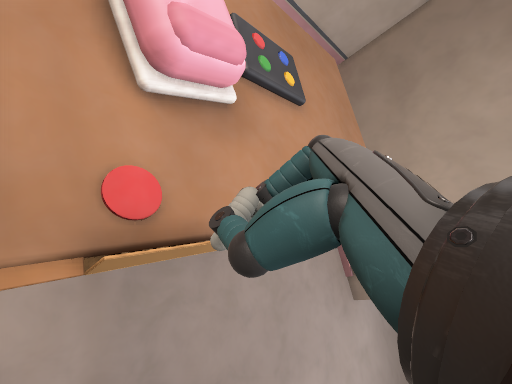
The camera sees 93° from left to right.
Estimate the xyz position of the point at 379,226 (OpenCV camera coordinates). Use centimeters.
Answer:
(3.1, 0.9, 6.0)

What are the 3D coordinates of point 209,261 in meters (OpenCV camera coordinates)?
(-0.232, 0.347, 1.219)

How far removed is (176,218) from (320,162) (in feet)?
0.751

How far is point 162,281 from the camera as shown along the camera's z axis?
1.029 meters

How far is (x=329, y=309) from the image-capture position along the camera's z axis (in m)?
1.806

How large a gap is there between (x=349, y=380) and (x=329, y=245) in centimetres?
217.6

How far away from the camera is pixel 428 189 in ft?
0.215

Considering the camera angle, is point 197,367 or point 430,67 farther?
point 430,67

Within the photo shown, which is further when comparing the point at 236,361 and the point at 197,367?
the point at 236,361

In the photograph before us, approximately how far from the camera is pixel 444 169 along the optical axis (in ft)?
5.570

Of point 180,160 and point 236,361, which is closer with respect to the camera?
point 180,160

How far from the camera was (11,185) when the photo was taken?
0.640 feet

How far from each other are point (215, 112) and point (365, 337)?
2.339 meters

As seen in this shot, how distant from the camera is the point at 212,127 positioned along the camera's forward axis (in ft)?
1.248

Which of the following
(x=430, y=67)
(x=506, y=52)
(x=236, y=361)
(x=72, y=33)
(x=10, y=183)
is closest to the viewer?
(x=10, y=183)

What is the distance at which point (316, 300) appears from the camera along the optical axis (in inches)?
68.14

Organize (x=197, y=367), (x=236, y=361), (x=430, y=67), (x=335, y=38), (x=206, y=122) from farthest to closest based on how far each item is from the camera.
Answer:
(x=335, y=38) > (x=430, y=67) > (x=236, y=361) > (x=197, y=367) > (x=206, y=122)

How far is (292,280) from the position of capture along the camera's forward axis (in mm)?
1617

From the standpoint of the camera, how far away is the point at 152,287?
993mm

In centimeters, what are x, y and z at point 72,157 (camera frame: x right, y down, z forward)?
(-17.4, -3.3, 23.1)

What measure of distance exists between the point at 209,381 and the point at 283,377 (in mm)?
485

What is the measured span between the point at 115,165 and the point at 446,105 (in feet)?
7.024

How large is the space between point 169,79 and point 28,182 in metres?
0.197
